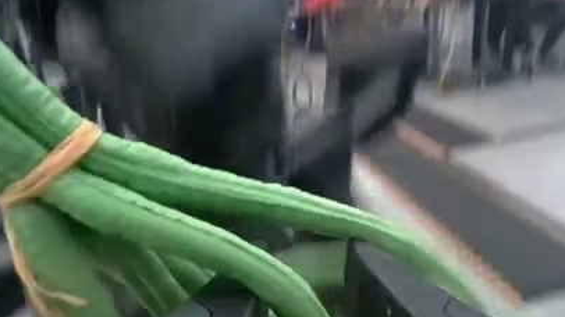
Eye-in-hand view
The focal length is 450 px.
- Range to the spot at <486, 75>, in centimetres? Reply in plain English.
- Relative to the camera, the spot at <486, 75> sits at a depth of 419.5 cm.
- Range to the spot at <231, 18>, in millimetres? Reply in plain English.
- Seen from the camera, the spot at <231, 18> lies at a depth of 151 mm.
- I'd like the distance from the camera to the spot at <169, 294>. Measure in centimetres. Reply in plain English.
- The spot at <169, 294> sits 9.7 cm from the camera.
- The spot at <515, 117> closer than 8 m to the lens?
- Yes
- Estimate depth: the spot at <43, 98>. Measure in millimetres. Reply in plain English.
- The depth of the spot at <43, 98> is 91 mm.
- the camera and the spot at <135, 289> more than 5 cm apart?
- Yes
